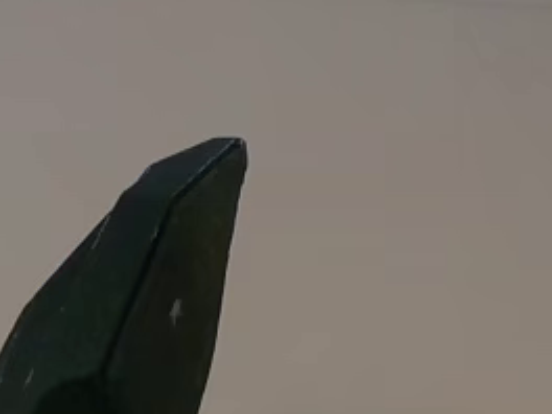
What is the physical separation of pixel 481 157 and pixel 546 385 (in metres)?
0.110

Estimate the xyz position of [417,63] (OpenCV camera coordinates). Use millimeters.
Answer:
(66, -66, 370)

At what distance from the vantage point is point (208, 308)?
11.1 centimetres

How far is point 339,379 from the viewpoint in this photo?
8.72 inches

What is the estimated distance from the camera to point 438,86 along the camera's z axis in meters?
0.353

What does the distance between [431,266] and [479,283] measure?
0.052 ft

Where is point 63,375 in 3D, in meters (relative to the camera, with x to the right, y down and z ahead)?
(-0.019, 0.015, 0.080)

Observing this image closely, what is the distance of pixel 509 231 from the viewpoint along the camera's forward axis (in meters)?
0.272

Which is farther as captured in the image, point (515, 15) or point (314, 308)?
point (515, 15)

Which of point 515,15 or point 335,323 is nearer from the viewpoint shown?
point 335,323

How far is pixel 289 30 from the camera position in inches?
15.62

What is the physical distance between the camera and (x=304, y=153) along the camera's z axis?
30.7 centimetres

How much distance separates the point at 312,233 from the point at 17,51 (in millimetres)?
179

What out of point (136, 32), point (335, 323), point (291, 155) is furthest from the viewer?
point (136, 32)

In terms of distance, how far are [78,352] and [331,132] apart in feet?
0.805

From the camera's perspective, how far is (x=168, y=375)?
3.82 inches

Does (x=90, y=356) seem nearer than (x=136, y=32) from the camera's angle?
Yes

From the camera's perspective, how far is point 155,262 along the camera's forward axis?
93 mm

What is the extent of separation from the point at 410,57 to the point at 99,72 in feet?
0.457

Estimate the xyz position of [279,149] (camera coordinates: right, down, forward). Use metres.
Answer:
(0.002, -0.022, 0.310)

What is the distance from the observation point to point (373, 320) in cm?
23.9

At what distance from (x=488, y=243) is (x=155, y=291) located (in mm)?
191

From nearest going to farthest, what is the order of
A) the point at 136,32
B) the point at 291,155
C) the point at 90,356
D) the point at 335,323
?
1. the point at 90,356
2. the point at 335,323
3. the point at 291,155
4. the point at 136,32
